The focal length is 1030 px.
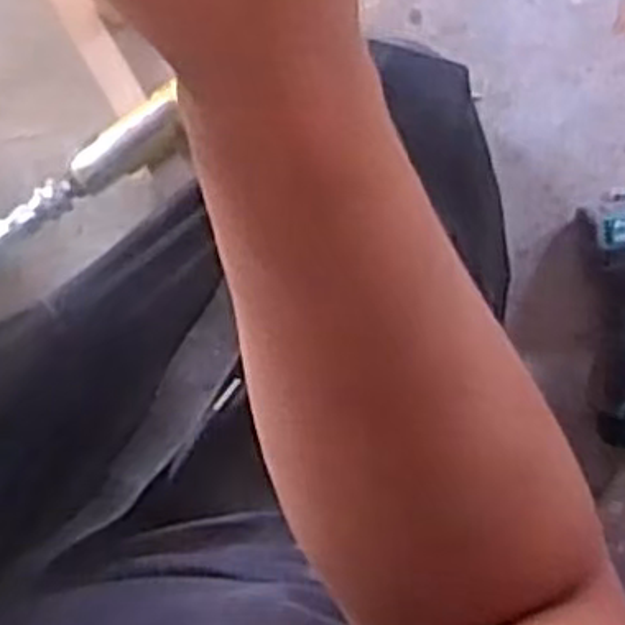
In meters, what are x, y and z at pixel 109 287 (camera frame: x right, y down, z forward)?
(-0.098, -0.014, 0.522)

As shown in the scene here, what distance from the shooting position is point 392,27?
31.48 inches

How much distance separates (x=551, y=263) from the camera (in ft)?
2.75

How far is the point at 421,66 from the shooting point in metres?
0.67

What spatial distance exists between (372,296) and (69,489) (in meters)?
0.29

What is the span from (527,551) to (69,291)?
27.7 centimetres

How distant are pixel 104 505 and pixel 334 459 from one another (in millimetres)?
214

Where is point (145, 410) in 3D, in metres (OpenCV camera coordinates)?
(-0.081, 0.046, 0.537)

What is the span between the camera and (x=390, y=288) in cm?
27.8

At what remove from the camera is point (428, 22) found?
0.79 meters

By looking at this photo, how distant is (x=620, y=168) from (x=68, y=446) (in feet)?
1.68

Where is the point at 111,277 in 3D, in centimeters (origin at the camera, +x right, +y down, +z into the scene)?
(-9.7, -1.9, 52.3)

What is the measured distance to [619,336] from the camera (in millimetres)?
811

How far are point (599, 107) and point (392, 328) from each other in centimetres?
59.9

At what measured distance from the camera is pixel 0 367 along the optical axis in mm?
497

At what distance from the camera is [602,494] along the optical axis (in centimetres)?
87.9

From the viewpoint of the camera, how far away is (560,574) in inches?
13.35
